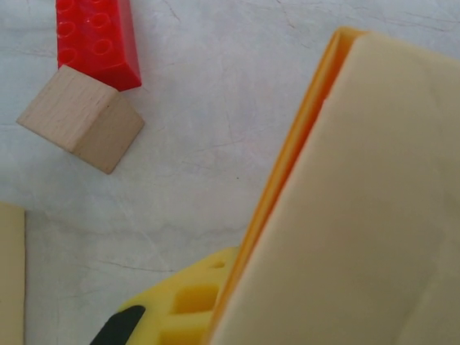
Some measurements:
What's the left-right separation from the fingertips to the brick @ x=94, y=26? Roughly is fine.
0.07m to the left

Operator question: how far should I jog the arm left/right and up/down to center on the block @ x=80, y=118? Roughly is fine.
0.07m to the left, then 0.03m up

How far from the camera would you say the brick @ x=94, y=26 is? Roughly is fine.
about 0.15m

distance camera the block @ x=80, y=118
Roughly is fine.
about 0.12m

